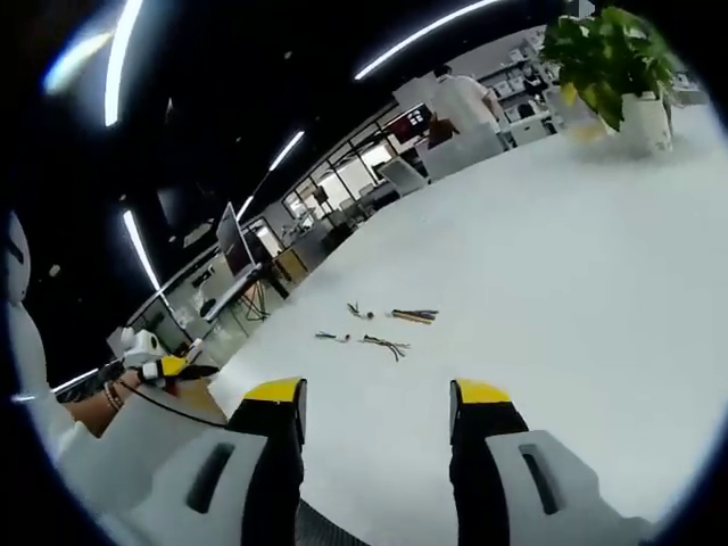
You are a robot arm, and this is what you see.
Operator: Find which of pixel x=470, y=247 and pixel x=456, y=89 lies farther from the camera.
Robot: Pixel x=456, y=89.
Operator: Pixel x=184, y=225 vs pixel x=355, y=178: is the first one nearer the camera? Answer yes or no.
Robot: Yes.
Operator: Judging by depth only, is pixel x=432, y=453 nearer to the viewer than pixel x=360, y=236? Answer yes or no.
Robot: Yes.
